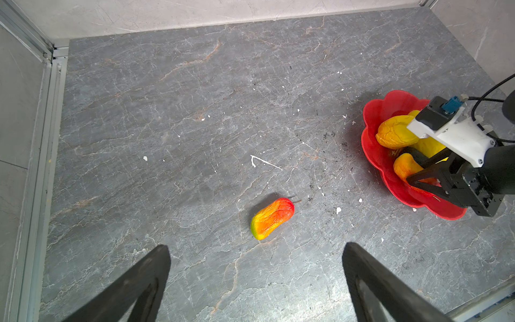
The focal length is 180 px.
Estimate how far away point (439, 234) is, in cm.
34.6
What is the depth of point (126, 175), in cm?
32.8
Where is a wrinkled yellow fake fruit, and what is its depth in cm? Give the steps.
Position in the image: (394, 136)
Endpoints: (392, 117), (399, 148)
Apparent span = √((399 − 392)² + (148 − 117)²) = 32 px
Actual span ≈ 5.9 cm
Depth = focal length × actual span / apparent span = 180 × 5.9 / 32 = 33.2 cm
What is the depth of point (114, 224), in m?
0.30
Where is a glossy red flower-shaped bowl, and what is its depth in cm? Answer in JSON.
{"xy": [399, 102], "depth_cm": 41.4}
